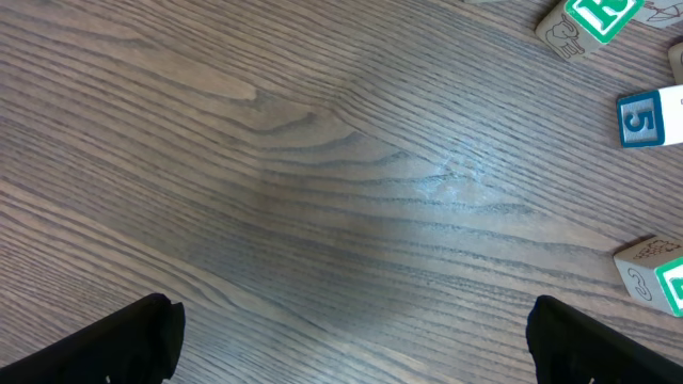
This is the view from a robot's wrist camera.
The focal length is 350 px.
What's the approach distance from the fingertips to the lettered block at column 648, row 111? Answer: ~11.4 centimeters
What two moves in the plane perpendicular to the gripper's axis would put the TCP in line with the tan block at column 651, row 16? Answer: right 17.6 centimeters; up 7.6 centimeters
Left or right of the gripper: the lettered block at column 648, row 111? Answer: right
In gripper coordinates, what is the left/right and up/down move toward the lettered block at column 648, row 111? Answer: right 16.4 centimeters; up 3.1 centimeters
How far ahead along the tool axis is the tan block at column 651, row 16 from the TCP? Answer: ~15.0 centimeters
